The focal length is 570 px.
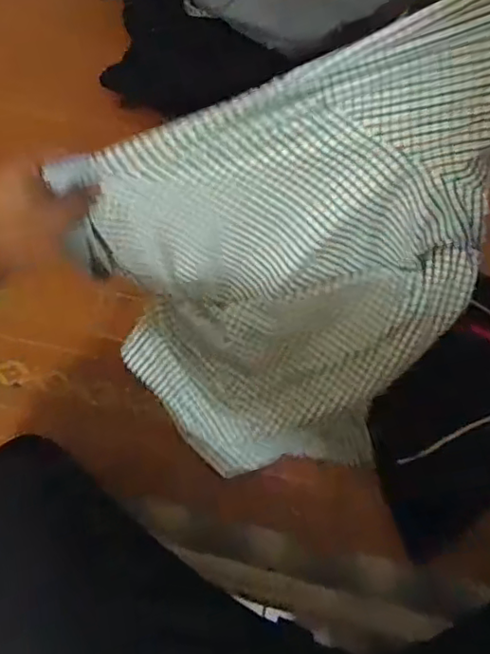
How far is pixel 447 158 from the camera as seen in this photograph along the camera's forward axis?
435mm

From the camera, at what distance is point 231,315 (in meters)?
0.573

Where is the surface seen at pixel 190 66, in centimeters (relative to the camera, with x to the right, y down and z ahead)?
(-8.4, -40.7, 84.0)

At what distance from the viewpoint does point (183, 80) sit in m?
0.841

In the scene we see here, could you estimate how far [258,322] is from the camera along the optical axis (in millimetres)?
573

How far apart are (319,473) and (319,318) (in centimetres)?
19.6

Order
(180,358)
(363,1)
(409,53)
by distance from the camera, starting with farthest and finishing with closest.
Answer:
(363,1) > (180,358) > (409,53)

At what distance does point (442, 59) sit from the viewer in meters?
0.403

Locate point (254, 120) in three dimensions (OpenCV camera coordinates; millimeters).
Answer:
(8, -166, 439)

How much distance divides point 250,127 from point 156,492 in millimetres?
452

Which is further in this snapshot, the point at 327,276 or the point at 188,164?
the point at 327,276

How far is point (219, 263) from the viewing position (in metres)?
0.547

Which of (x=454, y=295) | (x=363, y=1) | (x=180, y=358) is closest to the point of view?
(x=454, y=295)

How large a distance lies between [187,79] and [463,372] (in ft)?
1.883

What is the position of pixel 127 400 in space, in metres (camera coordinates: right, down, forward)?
(-0.142, 0.084, 0.710)

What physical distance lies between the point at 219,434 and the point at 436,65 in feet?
1.395

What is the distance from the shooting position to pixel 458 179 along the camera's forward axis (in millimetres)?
443

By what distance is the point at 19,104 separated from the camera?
2.670 ft

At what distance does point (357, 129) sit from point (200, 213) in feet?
0.525

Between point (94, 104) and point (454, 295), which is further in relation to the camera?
point (94, 104)

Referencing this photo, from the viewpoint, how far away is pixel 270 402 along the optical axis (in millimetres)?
611

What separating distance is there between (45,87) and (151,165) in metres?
0.476
